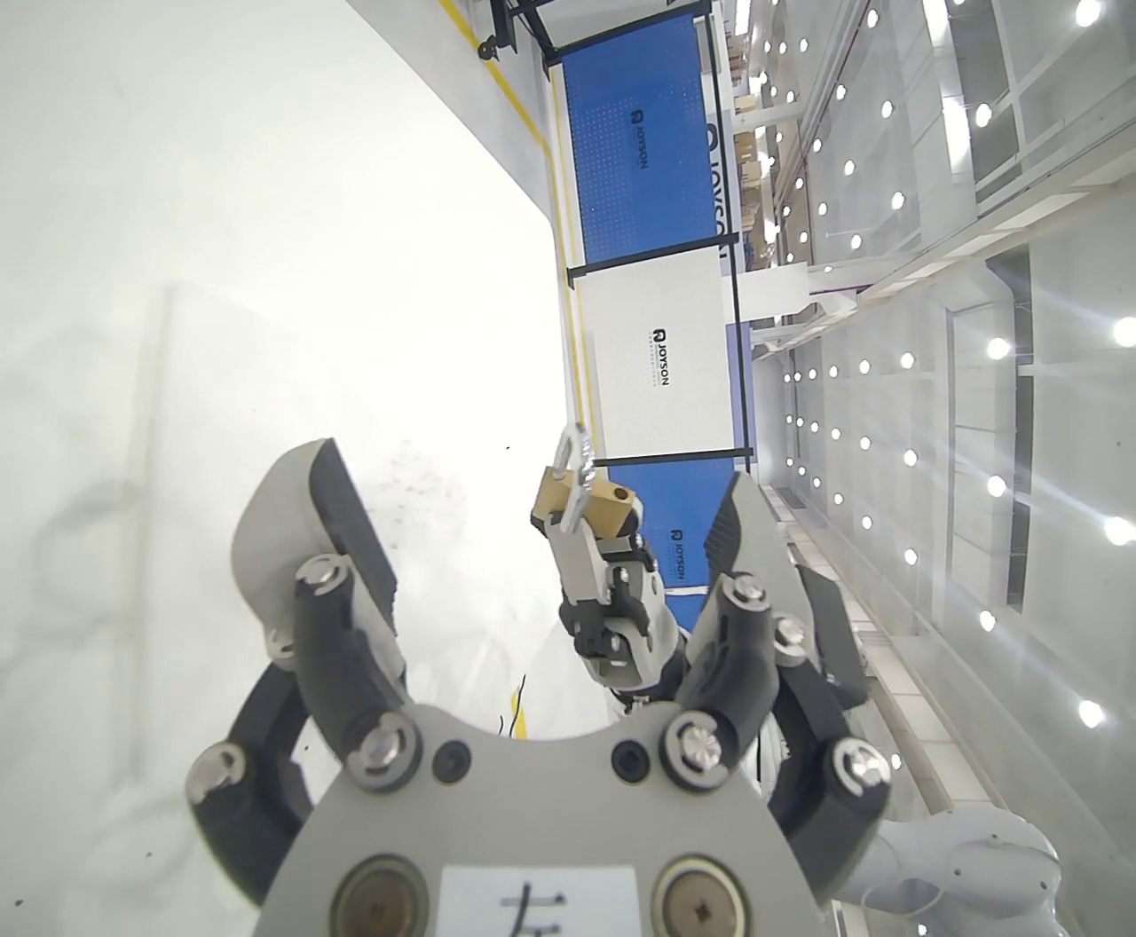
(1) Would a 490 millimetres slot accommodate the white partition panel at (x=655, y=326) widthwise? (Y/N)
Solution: N
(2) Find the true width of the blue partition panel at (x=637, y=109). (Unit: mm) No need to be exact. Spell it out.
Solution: Eight hundred ten millimetres
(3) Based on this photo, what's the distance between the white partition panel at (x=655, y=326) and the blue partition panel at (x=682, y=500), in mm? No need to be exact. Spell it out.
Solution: One thousand one hundred fifty-five millimetres
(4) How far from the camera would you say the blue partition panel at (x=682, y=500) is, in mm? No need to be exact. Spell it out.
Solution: Two thousand eight hundred fifty-eight millimetres
